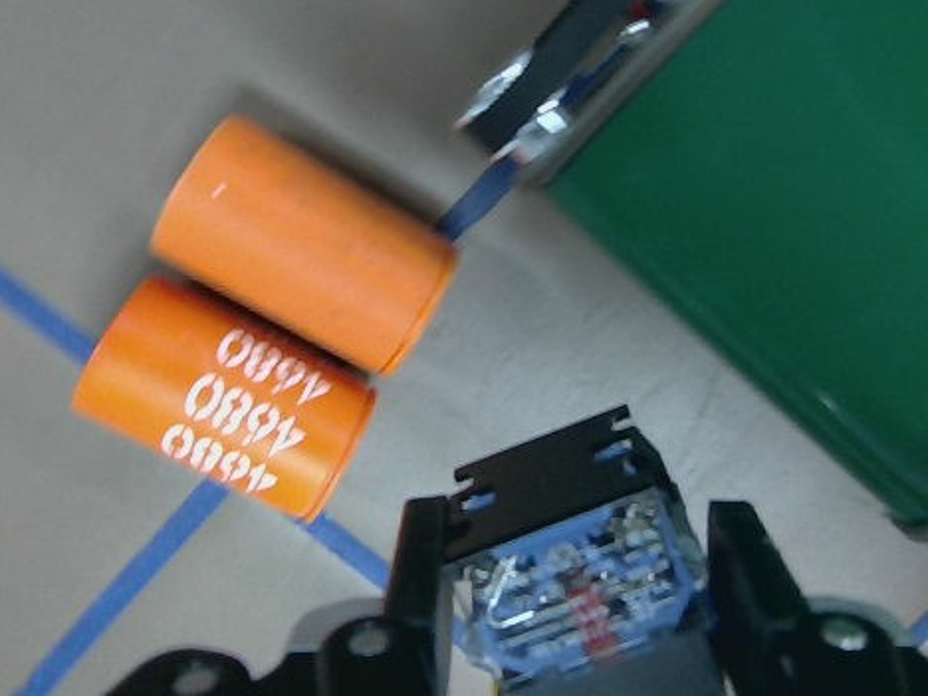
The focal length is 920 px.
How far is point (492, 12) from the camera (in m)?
0.293
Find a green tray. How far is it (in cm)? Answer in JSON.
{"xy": [871, 181], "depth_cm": 23.3}
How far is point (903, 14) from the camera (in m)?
0.224
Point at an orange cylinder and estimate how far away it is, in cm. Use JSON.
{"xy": [211, 387], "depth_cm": 27.6}
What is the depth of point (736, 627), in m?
0.119
